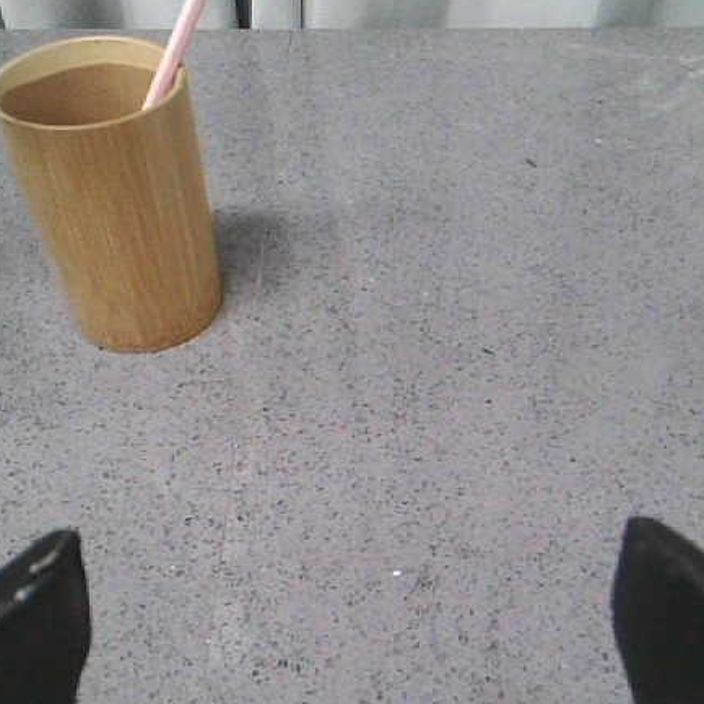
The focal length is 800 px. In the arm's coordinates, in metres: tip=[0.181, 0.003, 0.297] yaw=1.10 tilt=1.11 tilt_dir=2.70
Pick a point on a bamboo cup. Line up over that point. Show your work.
Bamboo cup: pixel (119, 207)
Where the gripper would land: below the picture
Gap right in the picture: about -0.108 m
Gap up in the picture: about 0.225 m
Picture right, in the arm's axes = (cos(yaw), sin(yaw)) = (cos(1.10), sin(1.10)) = (0.454, 0.891)
Picture up, in the arm's axes = (-sin(yaw), cos(yaw)) = (-0.891, 0.454)
Move = gap right * picture right + gap up * picture up = -0.108 * (0.454, 0.891) + 0.225 * (-0.891, 0.454) = (-0.250, 0.006) m
Target = tip + move = (0.181, 0.003) + (-0.250, 0.006) = (-0.069, 0.009) m
Distance to move = sqrt((-0.250)^2 + 0.006^2) = 0.250 m
Lined up before the move (within 0.02 m)? 0.250 >= 0.02, so no
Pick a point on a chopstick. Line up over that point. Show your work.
Chopstick: pixel (178, 43)
Where the gripper would land: below the picture
Gap right in the picture: about -0.077 m
Gap up in the picture: about 0.270 m
Picture right, in the arm's axes = (cos(yaw), sin(yaw)) = (cos(1.10), sin(1.10)) = (0.454, 0.891)
Picture up, in the arm's axes = (-sin(yaw), cos(yaw)) = (-0.891, 0.454)
Move = gap right * picture right + gap up * picture up = -0.077 * (0.454, 0.891) + 0.270 * (-0.891, 0.454) = (-0.276, 0.054) m
Target = tip + move = (0.181, 0.003) + (-0.276, 0.054) = (-0.095, 0.057) m
Distance to move = sqrt((-0.276)^2 + 0.054^2) = 0.281 m
Lined up before the move (within 0.02 m)? 0.281 >= 0.02, so no
